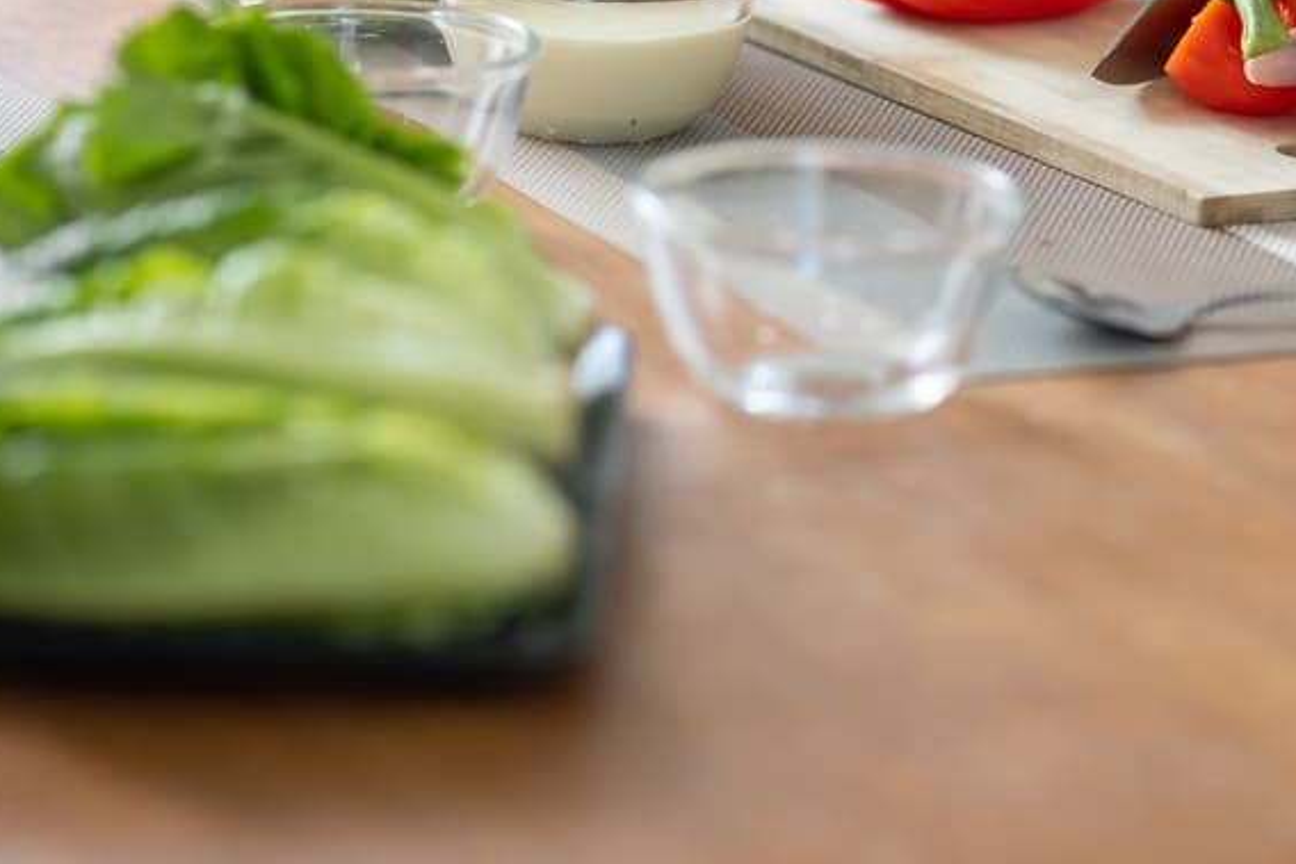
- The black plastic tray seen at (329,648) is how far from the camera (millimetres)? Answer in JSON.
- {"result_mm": 960}
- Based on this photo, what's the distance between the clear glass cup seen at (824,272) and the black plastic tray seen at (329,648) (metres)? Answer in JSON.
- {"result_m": 0.182}
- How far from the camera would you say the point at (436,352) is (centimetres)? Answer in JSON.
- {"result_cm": 100.4}
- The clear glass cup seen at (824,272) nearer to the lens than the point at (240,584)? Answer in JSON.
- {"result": false}
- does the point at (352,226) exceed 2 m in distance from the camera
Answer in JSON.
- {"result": false}
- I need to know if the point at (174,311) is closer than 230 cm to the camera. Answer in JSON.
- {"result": true}
